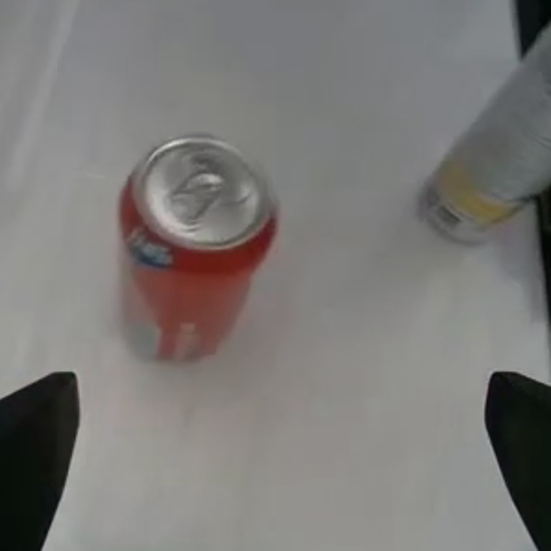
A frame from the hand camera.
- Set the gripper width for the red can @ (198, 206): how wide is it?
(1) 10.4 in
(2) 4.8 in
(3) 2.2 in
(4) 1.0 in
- 3
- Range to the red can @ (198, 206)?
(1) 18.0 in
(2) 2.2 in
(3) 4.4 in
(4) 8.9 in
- 4
